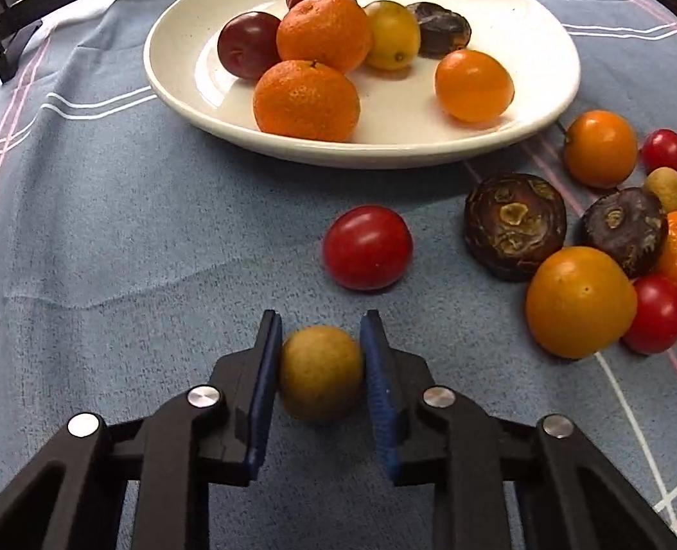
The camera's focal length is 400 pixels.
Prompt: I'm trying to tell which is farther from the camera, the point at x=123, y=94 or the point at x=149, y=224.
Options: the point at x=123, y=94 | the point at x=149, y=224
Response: the point at x=123, y=94

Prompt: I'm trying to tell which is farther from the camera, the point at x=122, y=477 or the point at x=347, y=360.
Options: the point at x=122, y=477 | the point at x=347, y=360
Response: the point at x=347, y=360

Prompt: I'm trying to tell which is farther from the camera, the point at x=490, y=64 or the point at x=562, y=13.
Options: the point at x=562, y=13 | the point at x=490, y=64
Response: the point at x=562, y=13

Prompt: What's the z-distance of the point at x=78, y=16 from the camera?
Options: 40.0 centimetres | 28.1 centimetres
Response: 28.1 centimetres

